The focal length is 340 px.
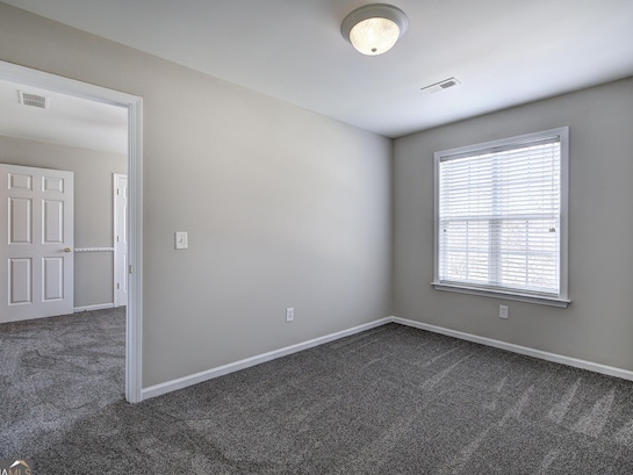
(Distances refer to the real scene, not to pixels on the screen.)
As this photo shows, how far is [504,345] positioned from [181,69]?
392cm

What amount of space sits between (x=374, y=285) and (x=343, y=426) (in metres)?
2.31

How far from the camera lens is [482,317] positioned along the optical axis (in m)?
3.56

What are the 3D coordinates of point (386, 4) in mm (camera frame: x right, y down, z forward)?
(401, -1330, 1897)

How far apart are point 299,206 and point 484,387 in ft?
7.54

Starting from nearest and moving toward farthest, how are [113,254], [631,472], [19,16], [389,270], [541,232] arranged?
[631,472], [19,16], [541,232], [389,270], [113,254]

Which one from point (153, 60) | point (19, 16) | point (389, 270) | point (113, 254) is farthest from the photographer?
point (113, 254)

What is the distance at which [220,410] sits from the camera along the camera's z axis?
7.64 ft

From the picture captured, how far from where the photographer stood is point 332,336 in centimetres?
376

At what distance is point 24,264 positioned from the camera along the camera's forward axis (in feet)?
15.6

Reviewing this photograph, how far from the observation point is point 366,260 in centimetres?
416

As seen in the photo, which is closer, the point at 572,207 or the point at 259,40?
the point at 259,40

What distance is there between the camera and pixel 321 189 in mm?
3653

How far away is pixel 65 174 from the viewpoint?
202 inches

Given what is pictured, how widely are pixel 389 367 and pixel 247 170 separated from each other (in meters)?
2.20

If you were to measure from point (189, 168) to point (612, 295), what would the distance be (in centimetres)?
366

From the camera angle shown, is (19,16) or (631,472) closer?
(631,472)

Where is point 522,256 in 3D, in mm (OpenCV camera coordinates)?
(2068, 187, 3272)

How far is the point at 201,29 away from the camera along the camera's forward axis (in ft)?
7.23

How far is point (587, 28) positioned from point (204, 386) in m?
3.64

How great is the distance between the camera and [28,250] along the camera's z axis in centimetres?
479

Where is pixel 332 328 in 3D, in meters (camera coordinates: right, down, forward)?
(0.19, 1.03, 3.79)

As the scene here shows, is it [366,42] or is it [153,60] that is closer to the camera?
[366,42]
